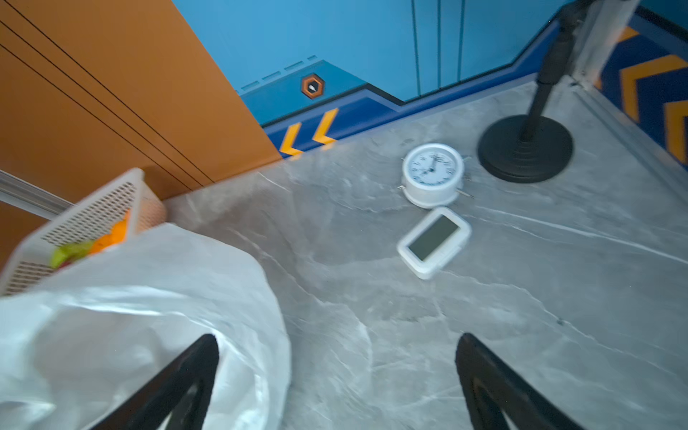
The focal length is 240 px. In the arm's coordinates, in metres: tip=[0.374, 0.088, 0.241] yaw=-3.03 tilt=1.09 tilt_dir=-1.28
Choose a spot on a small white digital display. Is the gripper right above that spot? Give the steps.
Small white digital display: pixel (434, 242)
Spot straight below the gripper: (398, 369)
Gap right in the image ≈ 0.068 m
Gap up in the image ≈ 0.127 m
Image right, in the arm's axes = (cos(yaw), sin(yaw)) = (cos(-3.03), sin(-3.03)) = (-0.994, -0.111)
Image up, in the arm's axes = (-sin(yaw), cos(yaw)) = (0.111, -0.994)
Move = gap right × image right + gap up × image up = 0.068 × (-0.994, -0.111) + 0.127 × (0.111, -0.994) = (-0.053, -0.134) m
Target = tip + move = (0.374, 0.088) + (-0.053, -0.134) = (0.321, -0.046) m
Length of the move = √((-0.053)² + (-0.134)²) = 0.144 m
Lined up (within 0.02 m)? 0.144 ≥ 0.02, so no
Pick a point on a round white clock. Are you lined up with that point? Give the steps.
Round white clock: pixel (432, 171)
Spot straight below the gripper: (398, 369)
Gap right in the image ≈ 0.086 m
Gap up in the image ≈ 0.222 m
Image right, in the arm's axes = (cos(yaw), sin(yaw)) = (cos(-3.03), sin(-3.03)) = (-0.994, -0.111)
Image up, in the arm's axes = (-sin(yaw), cos(yaw)) = (0.111, -0.994)
Move = gap right × image right + gap up × image up = 0.086 × (-0.994, -0.111) + 0.222 × (0.111, -0.994) = (-0.061, -0.230) m
Target = tip + move = (0.374, 0.088) + (-0.061, -0.230) = (0.313, -0.142) m
Length of the move = √((-0.061)² + (-0.230)²) = 0.238 m
Lined up (within 0.02 m)? 0.238 ≥ 0.02, so no
